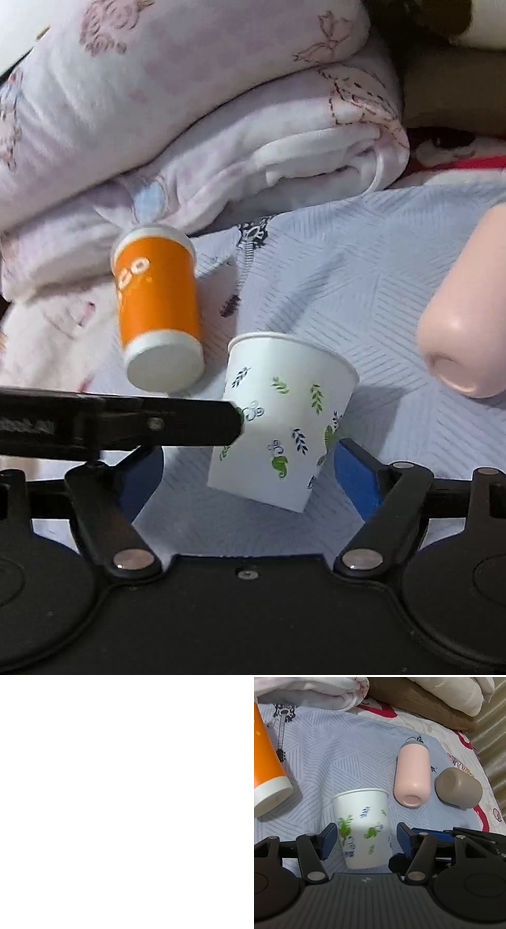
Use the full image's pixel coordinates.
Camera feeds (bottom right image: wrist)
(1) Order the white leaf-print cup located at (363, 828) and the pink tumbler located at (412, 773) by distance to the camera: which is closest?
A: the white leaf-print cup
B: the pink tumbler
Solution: A
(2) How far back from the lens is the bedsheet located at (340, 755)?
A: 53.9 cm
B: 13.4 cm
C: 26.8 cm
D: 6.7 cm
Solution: C
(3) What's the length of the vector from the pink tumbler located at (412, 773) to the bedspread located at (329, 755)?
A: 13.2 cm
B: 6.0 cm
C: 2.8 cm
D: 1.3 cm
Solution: A
